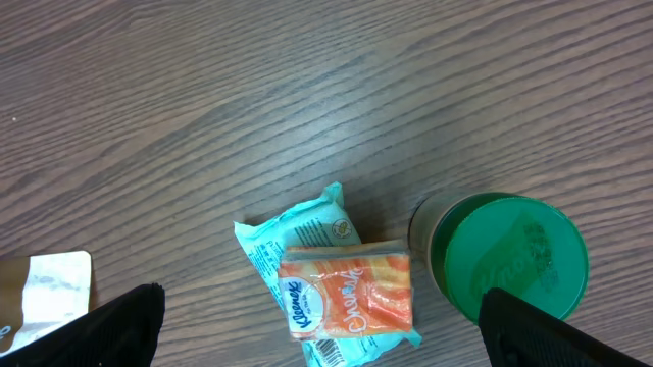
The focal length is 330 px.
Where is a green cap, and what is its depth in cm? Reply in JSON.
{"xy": [515, 249], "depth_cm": 15.2}
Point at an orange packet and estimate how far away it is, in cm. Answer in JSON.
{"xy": [343, 283], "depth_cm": 18.7}
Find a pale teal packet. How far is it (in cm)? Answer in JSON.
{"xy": [313, 224], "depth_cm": 20.8}
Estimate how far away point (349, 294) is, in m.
0.19
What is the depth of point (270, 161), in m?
0.24
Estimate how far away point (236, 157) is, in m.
0.24
